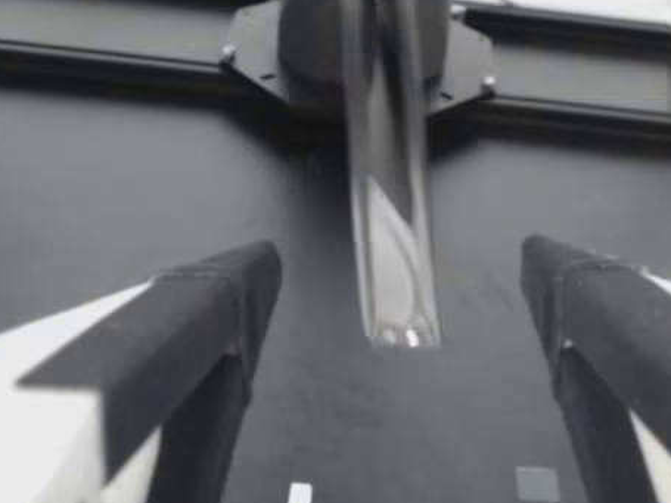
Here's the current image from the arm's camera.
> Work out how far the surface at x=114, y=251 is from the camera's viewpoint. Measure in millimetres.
544 millimetres.
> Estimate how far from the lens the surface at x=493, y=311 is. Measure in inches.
20.5 inches.
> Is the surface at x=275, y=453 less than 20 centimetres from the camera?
No.
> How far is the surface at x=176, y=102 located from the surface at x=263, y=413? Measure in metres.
0.303 metres.
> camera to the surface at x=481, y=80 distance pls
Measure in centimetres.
68.7 centimetres.
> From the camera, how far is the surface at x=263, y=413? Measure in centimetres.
45.3 centimetres.
